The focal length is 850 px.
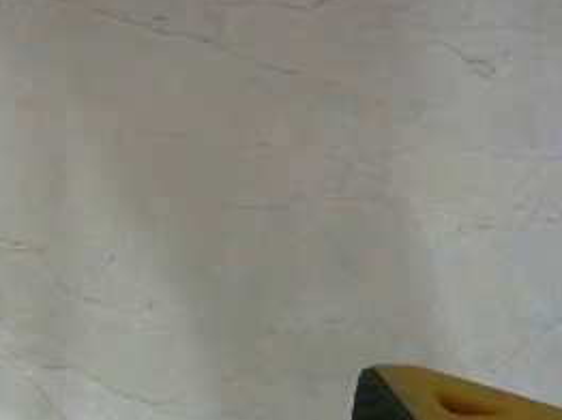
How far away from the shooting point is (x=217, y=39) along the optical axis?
26.5 cm

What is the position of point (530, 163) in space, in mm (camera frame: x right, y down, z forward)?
(76, -15, 277)

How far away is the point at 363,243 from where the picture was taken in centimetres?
27.7

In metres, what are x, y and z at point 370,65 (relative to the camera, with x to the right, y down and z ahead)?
(0.028, -0.046, 0.269)

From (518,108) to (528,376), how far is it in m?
0.08

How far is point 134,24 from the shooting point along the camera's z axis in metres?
0.26

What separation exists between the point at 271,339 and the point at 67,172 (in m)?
0.08

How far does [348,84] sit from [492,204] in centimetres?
5.8

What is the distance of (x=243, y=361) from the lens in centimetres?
27.9

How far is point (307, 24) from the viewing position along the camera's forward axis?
0.874ft

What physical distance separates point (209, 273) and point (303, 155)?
1.90 inches

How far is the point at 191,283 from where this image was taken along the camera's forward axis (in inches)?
10.83

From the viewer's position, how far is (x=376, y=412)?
9.1 centimetres

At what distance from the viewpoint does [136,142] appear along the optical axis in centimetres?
26.8

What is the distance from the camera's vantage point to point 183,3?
26.3 cm

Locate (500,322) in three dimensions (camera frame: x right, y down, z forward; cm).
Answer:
(6.7, 3.4, 28.3)

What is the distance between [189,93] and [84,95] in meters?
0.03

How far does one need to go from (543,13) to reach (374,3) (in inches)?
2.04
